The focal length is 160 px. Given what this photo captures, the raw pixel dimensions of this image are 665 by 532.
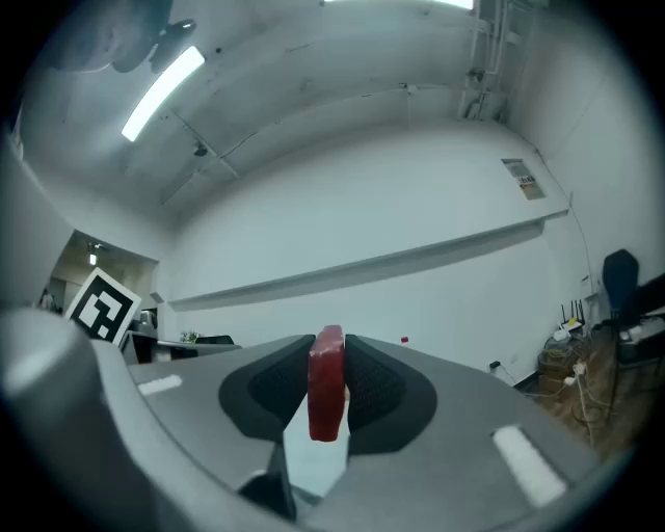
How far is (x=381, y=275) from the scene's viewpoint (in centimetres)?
135.7

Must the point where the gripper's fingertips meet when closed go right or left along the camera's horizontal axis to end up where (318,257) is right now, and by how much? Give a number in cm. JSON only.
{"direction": "left", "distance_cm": 12.4}

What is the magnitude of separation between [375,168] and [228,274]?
84.86 inches

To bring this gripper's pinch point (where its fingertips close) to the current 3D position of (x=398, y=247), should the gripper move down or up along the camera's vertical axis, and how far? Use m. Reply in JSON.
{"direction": "up", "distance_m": 0.175}

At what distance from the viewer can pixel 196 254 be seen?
88.24 inches

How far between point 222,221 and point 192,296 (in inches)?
51.61

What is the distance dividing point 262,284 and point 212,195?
8.142 feet

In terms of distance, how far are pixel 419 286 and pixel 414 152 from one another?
1.389 m

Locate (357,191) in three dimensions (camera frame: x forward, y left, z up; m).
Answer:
(1.449, -0.245, 0.699)

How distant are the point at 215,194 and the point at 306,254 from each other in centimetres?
262.4

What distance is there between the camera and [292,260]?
59.50 inches

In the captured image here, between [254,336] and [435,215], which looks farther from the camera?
[254,336]

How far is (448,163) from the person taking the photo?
1.204 metres

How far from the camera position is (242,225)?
6.306ft

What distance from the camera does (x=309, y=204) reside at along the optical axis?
5.286ft

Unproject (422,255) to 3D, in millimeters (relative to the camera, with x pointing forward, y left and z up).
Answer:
(1282, -794, 70)

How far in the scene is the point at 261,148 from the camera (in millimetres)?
1857

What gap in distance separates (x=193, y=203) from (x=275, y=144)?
97.30 inches

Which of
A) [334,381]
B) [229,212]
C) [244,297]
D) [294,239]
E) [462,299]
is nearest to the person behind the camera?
[334,381]

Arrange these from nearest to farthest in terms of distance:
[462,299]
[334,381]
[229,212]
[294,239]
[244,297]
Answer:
[334,381], [462,299], [294,239], [244,297], [229,212]

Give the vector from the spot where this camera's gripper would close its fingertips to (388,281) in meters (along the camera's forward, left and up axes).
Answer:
(1.216, -0.489, -0.105)

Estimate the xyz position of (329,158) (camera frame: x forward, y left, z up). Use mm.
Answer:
(1704, 36, 1274)

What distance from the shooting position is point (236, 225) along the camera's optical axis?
197.2cm

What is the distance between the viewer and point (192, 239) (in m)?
2.443

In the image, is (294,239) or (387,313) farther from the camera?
(294,239)

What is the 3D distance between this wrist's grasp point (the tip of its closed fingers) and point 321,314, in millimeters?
1395

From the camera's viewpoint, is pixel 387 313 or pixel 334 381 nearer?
pixel 334 381
